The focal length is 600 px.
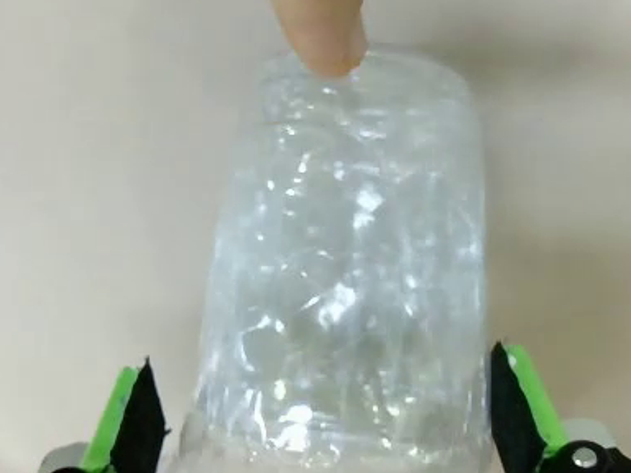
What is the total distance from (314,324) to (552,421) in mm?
73

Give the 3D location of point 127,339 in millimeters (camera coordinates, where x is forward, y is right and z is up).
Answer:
(212, -69, -38)

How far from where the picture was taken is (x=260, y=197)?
0.593 feet

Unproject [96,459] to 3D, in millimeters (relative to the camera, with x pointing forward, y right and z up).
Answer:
(113, -45, -46)

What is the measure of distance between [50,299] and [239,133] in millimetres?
102

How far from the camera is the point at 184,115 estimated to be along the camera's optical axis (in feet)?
0.641

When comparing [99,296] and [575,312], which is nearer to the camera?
[575,312]

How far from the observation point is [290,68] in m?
0.179

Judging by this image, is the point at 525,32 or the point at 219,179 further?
the point at 219,179

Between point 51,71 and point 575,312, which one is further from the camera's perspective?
point 51,71

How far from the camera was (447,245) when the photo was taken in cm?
16.8

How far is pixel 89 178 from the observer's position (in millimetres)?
208

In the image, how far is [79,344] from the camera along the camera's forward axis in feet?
0.717

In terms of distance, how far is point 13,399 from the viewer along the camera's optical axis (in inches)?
9.16

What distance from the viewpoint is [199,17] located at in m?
0.190

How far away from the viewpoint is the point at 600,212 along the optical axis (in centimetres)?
16.6

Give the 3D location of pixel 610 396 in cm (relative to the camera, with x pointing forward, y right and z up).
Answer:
(17.1, 9.3, -5.1)

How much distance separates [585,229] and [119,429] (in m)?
0.139

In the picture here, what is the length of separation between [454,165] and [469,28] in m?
0.042

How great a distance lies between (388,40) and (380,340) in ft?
0.293

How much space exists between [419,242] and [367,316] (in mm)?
26
